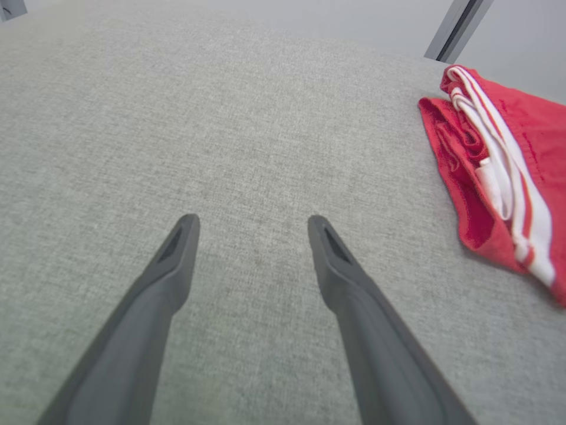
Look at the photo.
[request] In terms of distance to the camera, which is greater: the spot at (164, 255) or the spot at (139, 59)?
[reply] the spot at (139, 59)
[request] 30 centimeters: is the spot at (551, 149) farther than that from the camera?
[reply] no
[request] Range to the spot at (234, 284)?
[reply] 11.8 centimeters
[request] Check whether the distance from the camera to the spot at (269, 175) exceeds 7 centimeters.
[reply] yes
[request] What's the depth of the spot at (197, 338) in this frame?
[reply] 10.4 centimeters
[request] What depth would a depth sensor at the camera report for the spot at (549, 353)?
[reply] 12.8 centimeters
